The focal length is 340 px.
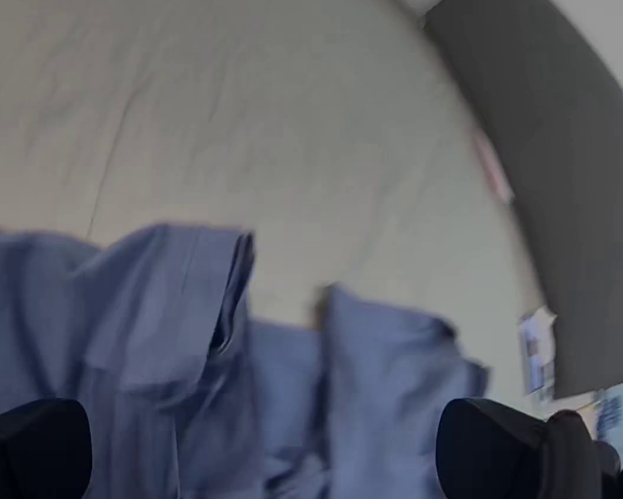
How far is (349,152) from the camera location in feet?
1.029

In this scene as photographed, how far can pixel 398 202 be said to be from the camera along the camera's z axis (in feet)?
1.161

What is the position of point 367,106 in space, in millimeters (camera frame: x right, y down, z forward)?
(71, -173, 385)

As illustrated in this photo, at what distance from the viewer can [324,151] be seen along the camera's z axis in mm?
285

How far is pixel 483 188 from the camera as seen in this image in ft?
2.327

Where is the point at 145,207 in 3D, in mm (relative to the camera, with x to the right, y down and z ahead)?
(-84, -22, 156)

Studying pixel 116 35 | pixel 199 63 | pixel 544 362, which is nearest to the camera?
pixel 116 35

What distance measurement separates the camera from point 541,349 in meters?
0.672

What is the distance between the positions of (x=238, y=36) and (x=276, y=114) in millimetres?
92

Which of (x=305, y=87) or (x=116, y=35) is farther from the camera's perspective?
(x=305, y=87)

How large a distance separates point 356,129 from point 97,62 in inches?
10.17

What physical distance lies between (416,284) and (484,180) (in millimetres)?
572

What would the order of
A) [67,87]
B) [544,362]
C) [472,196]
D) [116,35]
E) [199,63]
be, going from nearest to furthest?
1. [67,87]
2. [116,35]
3. [199,63]
4. [472,196]
5. [544,362]

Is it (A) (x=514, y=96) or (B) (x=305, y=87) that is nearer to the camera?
(B) (x=305, y=87)

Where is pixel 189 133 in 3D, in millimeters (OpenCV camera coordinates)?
(-74, -72, 189)

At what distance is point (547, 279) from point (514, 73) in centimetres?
66.2

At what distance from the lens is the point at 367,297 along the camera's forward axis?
0.864 ft

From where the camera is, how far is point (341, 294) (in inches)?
9.25

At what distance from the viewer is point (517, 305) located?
64.9cm

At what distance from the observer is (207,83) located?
8.37 inches

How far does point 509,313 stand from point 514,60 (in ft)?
2.826

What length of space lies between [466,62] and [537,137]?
403 mm
